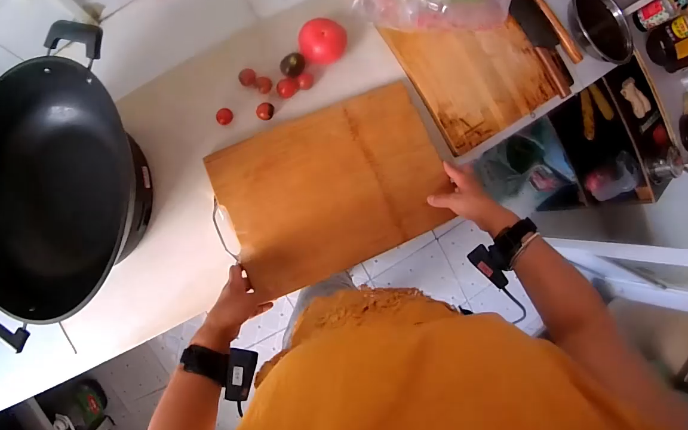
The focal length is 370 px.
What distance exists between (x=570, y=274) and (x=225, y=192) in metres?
0.498

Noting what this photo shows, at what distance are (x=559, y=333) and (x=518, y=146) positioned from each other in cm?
95.3

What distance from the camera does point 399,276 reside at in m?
1.351

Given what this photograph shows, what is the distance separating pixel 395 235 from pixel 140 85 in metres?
0.530

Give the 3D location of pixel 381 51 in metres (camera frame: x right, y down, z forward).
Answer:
(0.067, -0.284, 0.594)

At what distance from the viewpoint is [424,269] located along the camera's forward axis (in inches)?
53.41

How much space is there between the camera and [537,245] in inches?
16.39

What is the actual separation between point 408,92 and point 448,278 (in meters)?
0.951

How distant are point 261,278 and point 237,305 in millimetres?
82

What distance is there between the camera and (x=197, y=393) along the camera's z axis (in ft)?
1.230

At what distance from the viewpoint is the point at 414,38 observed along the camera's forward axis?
591 millimetres

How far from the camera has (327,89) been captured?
57.5cm

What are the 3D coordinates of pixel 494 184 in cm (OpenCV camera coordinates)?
(53.4, -10.5, 122.4)

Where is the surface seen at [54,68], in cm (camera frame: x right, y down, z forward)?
(-38.9, -19.3, 34.8)

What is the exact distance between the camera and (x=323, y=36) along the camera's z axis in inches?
20.81

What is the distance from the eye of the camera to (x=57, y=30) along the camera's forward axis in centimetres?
32.2

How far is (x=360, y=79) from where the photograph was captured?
1.910 ft
